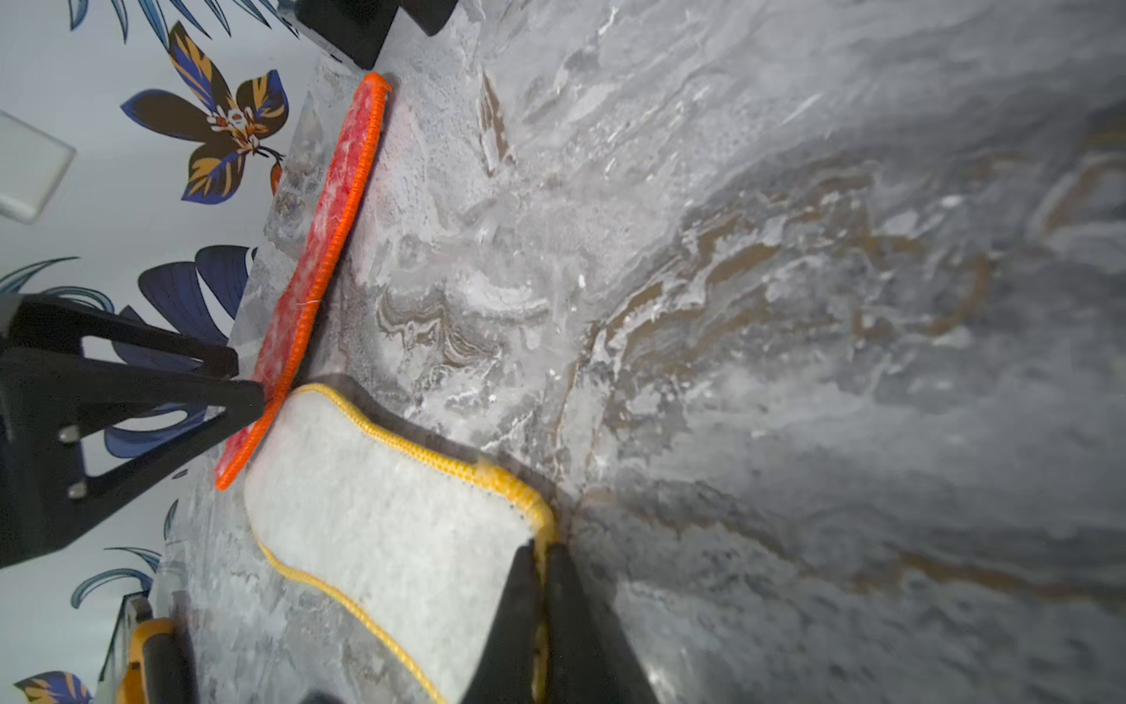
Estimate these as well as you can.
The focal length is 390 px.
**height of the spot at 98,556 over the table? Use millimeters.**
29

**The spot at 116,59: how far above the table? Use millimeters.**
106

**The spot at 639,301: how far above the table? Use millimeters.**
0

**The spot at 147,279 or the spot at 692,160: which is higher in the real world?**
spot at 147,279

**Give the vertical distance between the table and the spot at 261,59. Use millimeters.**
24

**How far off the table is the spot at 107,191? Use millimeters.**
90

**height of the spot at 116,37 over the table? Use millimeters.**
109

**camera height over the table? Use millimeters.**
86

